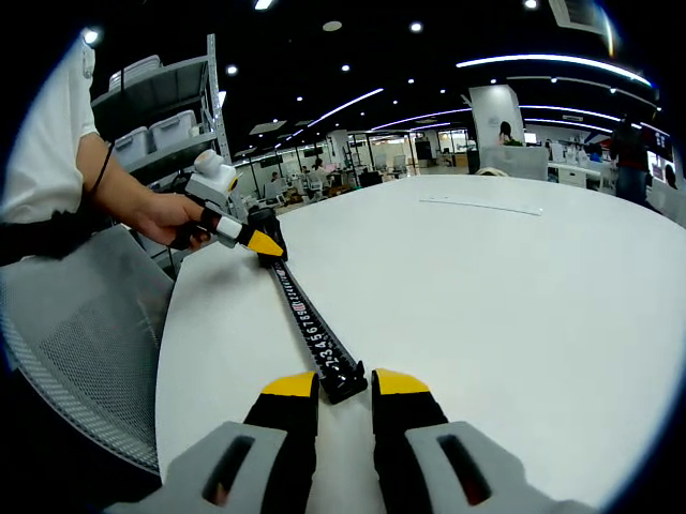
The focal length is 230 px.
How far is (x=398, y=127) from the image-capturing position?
5.188m

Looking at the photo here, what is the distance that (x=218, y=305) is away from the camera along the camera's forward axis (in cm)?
25.4

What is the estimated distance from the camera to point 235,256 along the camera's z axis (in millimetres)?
436

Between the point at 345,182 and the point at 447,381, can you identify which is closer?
the point at 447,381

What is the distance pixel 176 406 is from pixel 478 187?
0.799 metres

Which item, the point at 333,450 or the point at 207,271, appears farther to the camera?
the point at 207,271

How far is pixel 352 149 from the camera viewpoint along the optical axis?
5450 mm

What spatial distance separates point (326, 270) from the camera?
0.281 meters

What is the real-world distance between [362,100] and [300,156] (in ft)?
7.252

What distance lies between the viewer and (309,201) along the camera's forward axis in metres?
5.280

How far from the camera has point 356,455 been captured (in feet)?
0.269

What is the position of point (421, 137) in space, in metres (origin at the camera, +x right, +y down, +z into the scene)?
(2.021, -3.448, 5.192)

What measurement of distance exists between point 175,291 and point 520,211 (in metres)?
0.677

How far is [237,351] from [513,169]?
130.7cm

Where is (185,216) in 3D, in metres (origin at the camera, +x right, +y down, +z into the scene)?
(-0.222, -0.067, 0.251)

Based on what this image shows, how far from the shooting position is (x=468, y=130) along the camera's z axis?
4412 millimetres

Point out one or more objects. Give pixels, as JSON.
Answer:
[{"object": "mesh chair", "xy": [75, 344]}]

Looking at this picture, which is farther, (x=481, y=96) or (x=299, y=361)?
(x=481, y=96)
